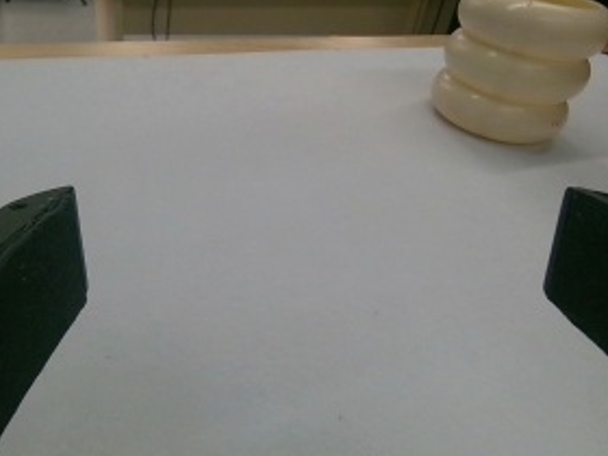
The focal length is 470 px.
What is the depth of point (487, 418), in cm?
16.6
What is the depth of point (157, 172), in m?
0.269
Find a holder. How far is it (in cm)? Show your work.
Position in the image: (522, 59)
Opposite edges: (447, 40), (586, 84)
Span in pixels = √((586 − 447)² + (84 − 40)²) = 146 px
True span ≈ 10.0 cm
Distance from the camera = focal length × true span ÷ span in pixels = 470 × 10.0 ÷ 146 = 32.2 cm
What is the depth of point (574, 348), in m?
0.198
